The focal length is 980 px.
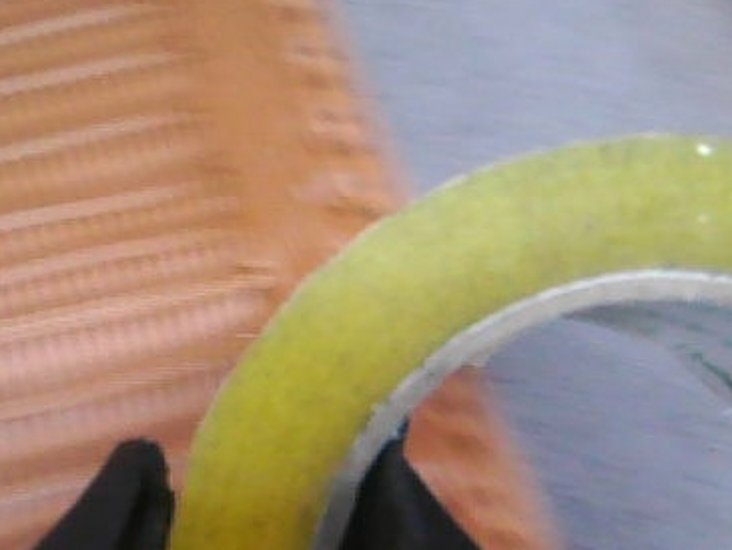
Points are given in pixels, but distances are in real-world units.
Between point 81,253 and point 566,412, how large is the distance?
0.530ft

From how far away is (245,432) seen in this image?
0.103 m

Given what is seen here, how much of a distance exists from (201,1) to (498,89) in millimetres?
111

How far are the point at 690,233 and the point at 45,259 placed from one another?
9.50 inches

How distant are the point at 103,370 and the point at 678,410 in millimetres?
180

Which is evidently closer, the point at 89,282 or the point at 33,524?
the point at 33,524

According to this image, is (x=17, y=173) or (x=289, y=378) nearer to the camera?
(x=289, y=378)

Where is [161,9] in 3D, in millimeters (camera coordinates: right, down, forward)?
(-73, -95, 351)

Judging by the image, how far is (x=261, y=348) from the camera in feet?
0.343

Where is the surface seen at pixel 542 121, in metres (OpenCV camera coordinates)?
(0.062, -0.054, 0.360)

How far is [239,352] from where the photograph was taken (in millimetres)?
300

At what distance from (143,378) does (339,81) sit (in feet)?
0.347

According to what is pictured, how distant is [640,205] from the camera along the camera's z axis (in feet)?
0.348

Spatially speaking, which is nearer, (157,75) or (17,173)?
(17,173)

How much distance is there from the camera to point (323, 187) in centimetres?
27.6

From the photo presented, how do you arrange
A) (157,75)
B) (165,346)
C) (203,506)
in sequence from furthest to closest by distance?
1. (157,75)
2. (165,346)
3. (203,506)

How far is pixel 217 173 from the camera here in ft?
1.068

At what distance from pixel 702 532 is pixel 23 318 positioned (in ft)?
0.708

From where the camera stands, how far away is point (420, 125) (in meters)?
0.354

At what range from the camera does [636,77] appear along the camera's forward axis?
37.1cm

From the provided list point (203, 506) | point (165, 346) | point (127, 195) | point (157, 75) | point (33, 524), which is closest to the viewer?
point (203, 506)

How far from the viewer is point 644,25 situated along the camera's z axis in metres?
0.382

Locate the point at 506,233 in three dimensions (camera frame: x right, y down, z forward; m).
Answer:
(0.015, -0.004, 0.105)
